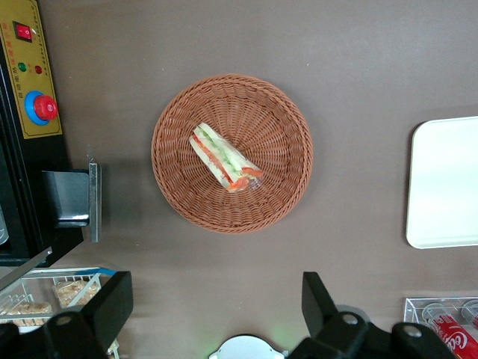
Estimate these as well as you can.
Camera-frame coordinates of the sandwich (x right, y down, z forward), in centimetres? -2.9, -4.0, 48.0
